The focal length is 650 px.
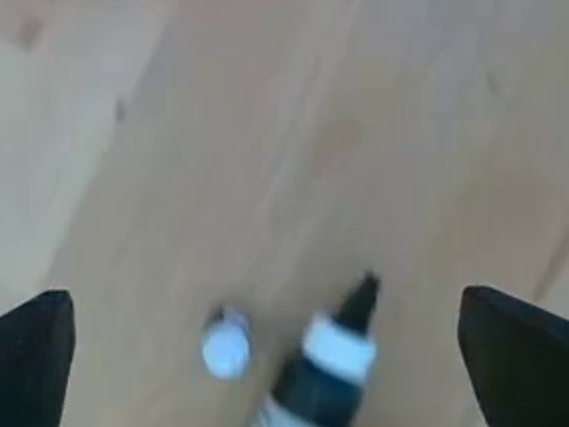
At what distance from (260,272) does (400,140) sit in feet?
0.26

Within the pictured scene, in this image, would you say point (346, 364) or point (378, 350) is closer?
point (346, 364)

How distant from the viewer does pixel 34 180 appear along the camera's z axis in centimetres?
26.7

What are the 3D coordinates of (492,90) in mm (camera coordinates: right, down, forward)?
(83, -50, 273)

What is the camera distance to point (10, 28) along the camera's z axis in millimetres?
259

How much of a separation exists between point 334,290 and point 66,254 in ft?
0.38

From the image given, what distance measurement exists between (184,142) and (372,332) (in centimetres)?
11.3

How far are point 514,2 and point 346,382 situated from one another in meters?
0.17

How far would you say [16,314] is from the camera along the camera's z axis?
0.09 meters

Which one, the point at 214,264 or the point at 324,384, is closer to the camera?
the point at 324,384

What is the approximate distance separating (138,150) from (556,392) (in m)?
0.21

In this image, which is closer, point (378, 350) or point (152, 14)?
point (152, 14)

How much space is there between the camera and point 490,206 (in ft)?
0.91

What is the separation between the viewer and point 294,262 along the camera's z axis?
27.7 centimetres

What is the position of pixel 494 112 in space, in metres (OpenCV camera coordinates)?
(0.084, -0.041, 0.274)

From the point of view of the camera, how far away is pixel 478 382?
10.6 cm

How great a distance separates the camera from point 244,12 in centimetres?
26.4

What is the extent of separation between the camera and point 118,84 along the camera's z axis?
265 mm

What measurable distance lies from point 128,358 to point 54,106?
0.11 metres

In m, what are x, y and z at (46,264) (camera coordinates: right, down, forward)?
(-0.103, 0.022, 0.271)

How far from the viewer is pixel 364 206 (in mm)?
276
